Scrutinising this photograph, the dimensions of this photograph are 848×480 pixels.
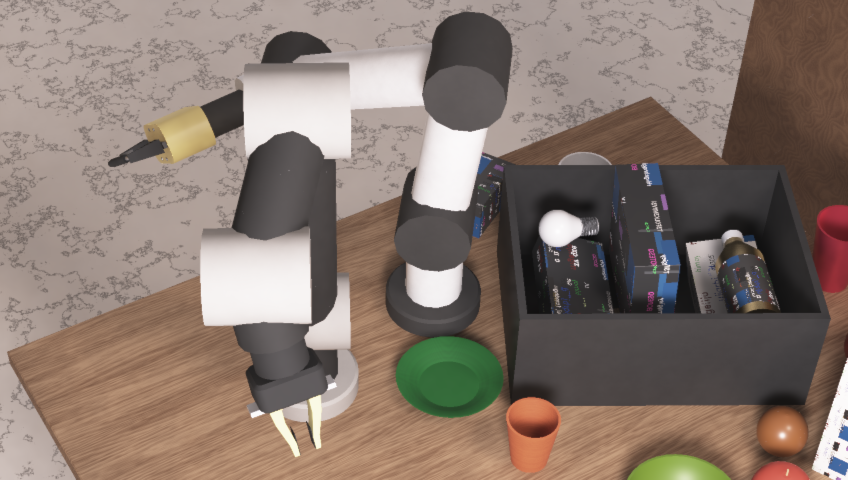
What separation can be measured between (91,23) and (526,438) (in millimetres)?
2538

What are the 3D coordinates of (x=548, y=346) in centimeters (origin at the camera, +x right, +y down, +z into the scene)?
(16.1, 13.8, 200.4)

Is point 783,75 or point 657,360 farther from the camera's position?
point 783,75

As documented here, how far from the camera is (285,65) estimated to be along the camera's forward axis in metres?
1.60

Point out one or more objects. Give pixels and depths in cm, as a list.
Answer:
- ball (782, 431): 199.1 cm

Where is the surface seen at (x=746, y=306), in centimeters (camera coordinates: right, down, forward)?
(42.2, 8.7, 202.5)

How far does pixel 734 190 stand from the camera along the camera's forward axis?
221.7 centimetres

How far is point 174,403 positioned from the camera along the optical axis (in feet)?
6.80

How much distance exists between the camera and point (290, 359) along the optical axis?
5.252 ft

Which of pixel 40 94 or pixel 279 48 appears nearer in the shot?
pixel 279 48

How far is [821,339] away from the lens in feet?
6.60

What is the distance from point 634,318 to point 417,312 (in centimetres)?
33.3

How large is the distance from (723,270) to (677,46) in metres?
2.11

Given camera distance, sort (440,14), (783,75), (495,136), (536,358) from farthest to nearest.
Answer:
(440,14) > (495,136) > (783,75) > (536,358)

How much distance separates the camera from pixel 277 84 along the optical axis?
1.57 meters

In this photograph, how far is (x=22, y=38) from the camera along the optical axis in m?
4.06

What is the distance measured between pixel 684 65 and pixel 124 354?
7.540 ft

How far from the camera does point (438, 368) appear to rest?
2.12 metres
